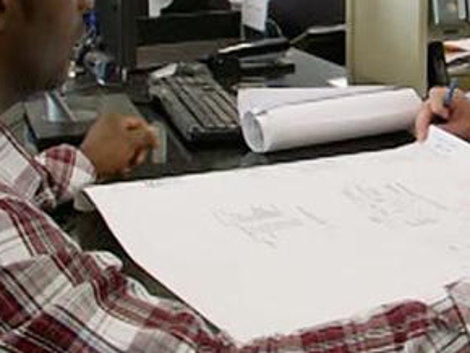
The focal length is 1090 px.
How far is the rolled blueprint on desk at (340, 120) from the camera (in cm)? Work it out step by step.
Edge pixels: (239, 121), (416, 117)
True span ≈ 23.8 cm
Apparent span = √((416 − 239)² + (121 − 117)²) = 177 px
Depth = focal length × true span / apparent span = 1090 × 23.8 / 177 = 146.6 cm
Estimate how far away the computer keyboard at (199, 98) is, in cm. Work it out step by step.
Edge pixels: (166, 66), (229, 142)
True span ≈ 14.5 cm
Apparent span = √((229 − 166)² + (142 − 66)²) = 99 px
Depth = focal length × true span / apparent span = 1090 × 14.5 / 99 = 159.6 cm
